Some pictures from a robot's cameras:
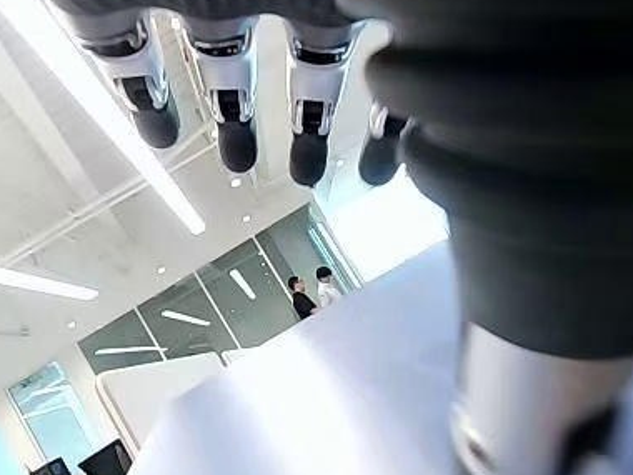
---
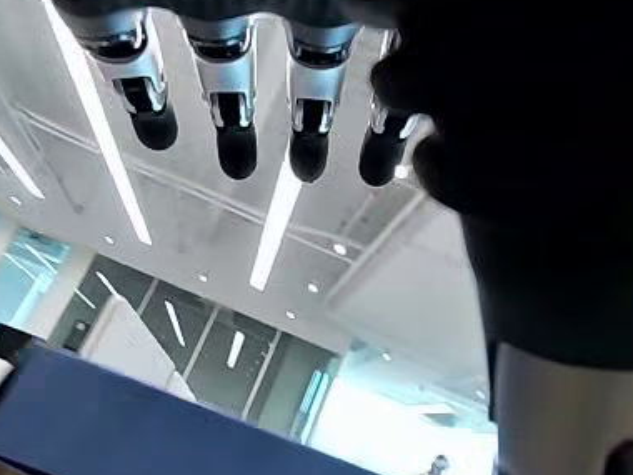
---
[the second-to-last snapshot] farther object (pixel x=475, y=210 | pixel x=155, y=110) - Pixel x=155, y=110.
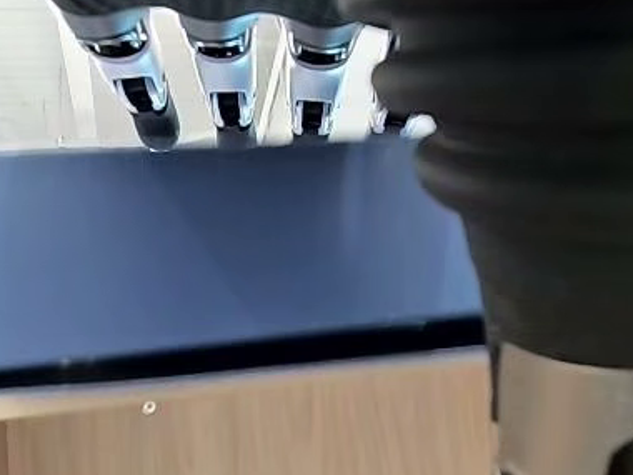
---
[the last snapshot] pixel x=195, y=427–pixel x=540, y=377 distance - 0.355 m.
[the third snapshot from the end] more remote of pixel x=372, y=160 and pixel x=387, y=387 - Pixel x=372, y=160.
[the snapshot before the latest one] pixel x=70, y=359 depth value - 0.162 m.
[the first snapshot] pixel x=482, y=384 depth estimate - 0.069 m.
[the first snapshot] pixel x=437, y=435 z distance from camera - 0.112 m.
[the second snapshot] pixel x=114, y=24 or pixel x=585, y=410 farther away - Pixel x=114, y=24.
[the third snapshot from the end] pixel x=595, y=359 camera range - 0.063 m.
